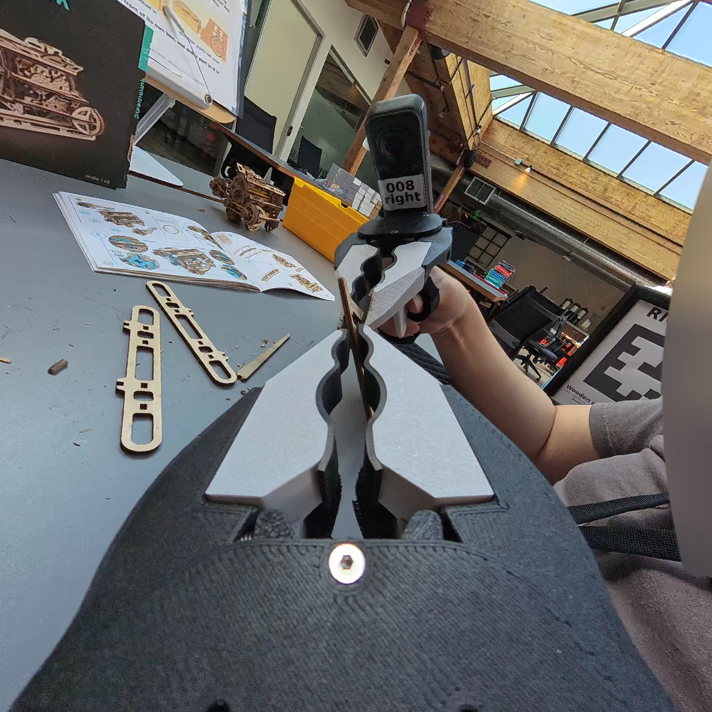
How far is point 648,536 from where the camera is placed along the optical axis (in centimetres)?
18.7

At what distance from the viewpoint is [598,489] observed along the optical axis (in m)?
0.246

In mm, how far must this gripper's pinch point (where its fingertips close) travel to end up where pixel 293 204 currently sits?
612

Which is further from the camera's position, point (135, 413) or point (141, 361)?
point (141, 361)

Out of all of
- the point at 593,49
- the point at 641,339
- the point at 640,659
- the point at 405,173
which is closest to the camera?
the point at 640,659

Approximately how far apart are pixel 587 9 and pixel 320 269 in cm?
750.3

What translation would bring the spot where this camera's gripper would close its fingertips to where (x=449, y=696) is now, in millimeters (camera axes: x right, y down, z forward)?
(12, 57, -115)

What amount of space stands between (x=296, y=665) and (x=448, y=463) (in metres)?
0.046

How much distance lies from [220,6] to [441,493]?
2.263ft

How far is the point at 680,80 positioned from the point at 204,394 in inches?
198.59

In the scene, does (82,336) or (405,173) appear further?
(405,173)

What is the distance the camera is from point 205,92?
1.450 ft

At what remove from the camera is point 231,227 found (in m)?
0.491

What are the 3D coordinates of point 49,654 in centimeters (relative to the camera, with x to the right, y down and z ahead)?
(-9.1, 8.9, 8.9)

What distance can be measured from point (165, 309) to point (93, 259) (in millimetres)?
73

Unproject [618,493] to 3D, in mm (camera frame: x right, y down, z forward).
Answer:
(204, 107, 232)

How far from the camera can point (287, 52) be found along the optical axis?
4166mm

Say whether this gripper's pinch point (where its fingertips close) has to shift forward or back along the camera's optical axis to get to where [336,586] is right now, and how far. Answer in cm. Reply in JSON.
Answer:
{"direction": "back", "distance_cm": 10.5}

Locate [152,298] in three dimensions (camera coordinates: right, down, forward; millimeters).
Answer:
(-165, -47, 243)

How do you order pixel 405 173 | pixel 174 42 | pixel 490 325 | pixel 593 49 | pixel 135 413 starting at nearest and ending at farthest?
pixel 135 413 → pixel 405 173 → pixel 174 42 → pixel 490 325 → pixel 593 49

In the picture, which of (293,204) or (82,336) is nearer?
(82,336)

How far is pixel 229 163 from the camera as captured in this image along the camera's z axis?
2.608 m

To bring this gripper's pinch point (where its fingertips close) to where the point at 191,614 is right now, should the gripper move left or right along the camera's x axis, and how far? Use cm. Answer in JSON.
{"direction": "left", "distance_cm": 2.4}

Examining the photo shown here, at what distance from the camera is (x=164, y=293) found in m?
0.257

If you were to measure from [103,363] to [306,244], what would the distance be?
1.802ft

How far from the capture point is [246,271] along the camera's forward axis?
0.367 m

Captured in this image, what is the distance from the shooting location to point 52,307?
0.185m
